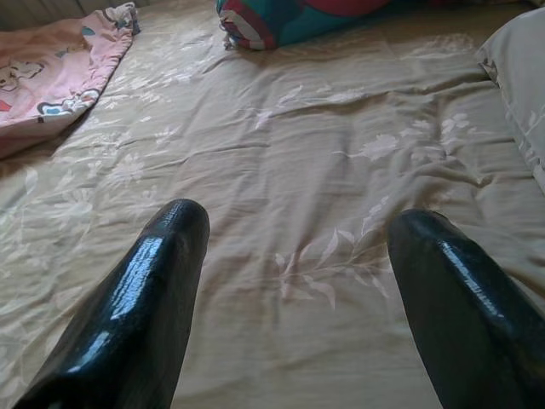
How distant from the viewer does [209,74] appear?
31.51 inches

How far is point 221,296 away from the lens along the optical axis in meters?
0.396

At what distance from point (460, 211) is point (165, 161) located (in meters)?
0.475

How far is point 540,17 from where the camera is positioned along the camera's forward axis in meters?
0.501

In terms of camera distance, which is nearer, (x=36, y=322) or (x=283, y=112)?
(x=36, y=322)

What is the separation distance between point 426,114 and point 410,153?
102mm

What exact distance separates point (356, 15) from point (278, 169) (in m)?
0.482

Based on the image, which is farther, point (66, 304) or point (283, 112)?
point (283, 112)

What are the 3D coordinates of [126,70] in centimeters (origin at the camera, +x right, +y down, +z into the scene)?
(-40.2, -36.2, 90.1)

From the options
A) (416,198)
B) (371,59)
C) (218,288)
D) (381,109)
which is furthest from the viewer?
(371,59)

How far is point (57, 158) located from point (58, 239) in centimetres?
24.4

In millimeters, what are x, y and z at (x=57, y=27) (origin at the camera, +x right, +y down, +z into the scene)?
(-750, -608, 1143)

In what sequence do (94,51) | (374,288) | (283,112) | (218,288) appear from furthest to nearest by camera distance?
(94,51) > (283,112) > (218,288) > (374,288)

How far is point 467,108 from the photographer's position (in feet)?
1.798

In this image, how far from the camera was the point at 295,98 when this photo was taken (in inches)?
26.08

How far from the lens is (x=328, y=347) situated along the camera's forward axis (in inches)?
13.28

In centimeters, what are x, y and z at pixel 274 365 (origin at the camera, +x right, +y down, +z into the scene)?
(-0.1, 16.1, 33.5)

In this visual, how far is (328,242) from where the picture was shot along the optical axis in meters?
0.418

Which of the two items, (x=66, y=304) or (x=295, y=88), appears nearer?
(x=66, y=304)

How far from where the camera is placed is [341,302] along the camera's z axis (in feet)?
1.199

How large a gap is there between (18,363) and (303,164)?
449mm

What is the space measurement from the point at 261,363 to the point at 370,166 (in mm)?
315

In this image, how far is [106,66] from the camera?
90.8cm
